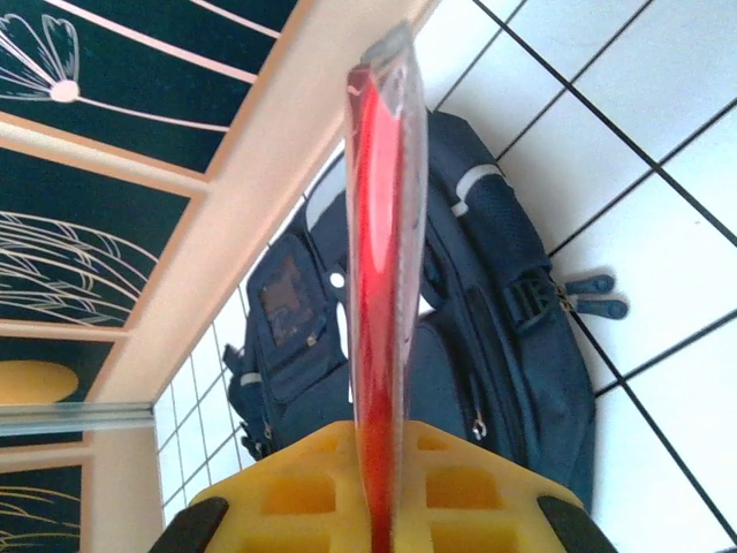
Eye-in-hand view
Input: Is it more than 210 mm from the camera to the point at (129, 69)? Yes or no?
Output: yes
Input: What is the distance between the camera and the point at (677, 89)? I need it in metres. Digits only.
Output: 0.29
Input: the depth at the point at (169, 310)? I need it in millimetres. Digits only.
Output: 764
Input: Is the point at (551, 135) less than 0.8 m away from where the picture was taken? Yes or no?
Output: yes
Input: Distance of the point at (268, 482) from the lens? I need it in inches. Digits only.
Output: 3
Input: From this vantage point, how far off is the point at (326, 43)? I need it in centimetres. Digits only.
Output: 50
